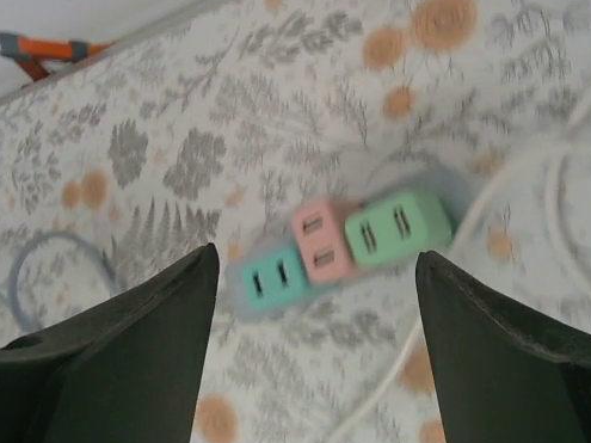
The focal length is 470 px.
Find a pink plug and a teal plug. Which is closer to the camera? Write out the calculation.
Pink plug: at (318, 219), depth ≈ 24.0 cm
Teal plug: at (408, 223), depth ≈ 21.3 cm
Compare the depths: 21.3 < 24.0
Closer to the camera: teal plug
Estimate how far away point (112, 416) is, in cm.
7.6
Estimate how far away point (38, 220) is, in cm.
51.3
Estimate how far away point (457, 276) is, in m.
0.12
